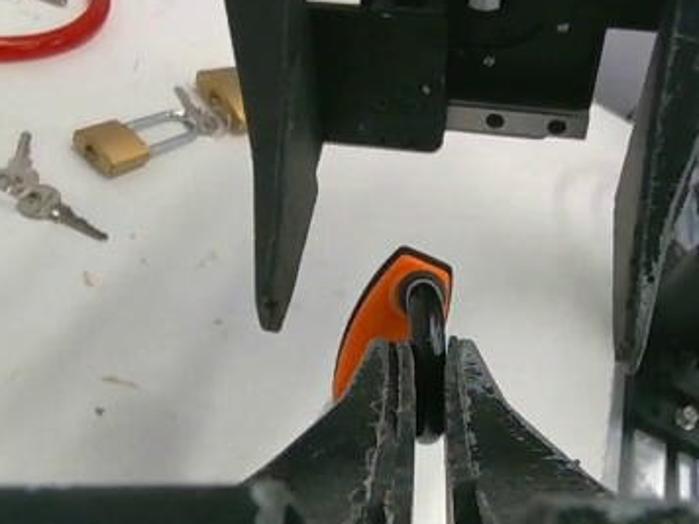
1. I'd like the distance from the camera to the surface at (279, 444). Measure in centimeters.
9.3 cm from the camera.
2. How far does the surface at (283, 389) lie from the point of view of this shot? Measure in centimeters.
Its depth is about 36.5 cm.
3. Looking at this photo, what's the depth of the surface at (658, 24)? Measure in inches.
Roughly 7.9 in from the viewpoint.
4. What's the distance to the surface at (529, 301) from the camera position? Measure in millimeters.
Roughly 472 mm from the viewpoint.
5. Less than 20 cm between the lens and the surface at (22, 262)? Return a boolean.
False
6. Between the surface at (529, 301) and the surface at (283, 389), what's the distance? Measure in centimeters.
roughly 18.1 cm
